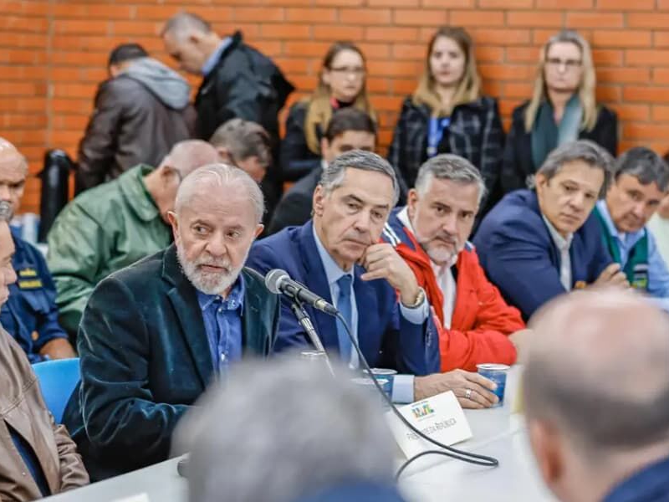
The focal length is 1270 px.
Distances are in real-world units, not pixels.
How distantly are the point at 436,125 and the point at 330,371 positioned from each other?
5.09 meters

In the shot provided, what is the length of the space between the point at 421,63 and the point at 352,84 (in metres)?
0.70

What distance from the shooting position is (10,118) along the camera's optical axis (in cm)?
690

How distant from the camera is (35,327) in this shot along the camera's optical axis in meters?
4.30

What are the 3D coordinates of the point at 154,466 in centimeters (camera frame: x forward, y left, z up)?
(249, 35, -42)

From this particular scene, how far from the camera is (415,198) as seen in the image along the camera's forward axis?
397 centimetres

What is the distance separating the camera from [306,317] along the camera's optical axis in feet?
8.57

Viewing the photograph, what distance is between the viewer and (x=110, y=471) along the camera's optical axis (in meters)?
2.77

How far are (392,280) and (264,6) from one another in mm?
3828

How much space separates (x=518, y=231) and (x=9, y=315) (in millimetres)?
1753

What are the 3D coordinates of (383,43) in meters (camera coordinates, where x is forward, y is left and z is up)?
(6.73, -0.26, 1.09)

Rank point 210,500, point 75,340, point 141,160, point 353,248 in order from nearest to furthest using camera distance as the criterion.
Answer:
point 210,500, point 353,248, point 75,340, point 141,160

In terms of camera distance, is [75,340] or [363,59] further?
[363,59]

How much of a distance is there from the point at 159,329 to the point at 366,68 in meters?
4.17

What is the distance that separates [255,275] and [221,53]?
356 cm

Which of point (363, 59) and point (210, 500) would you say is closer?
point (210, 500)

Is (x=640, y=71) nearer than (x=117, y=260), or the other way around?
(x=117, y=260)

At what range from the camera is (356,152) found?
138 inches

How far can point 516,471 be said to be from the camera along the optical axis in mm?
2584

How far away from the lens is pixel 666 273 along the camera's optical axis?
5091mm

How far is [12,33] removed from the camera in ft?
22.5

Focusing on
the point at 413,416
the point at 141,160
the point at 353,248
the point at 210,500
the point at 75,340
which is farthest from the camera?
the point at 141,160

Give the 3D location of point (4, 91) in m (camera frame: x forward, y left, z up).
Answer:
(6.85, 1.78, 0.86)
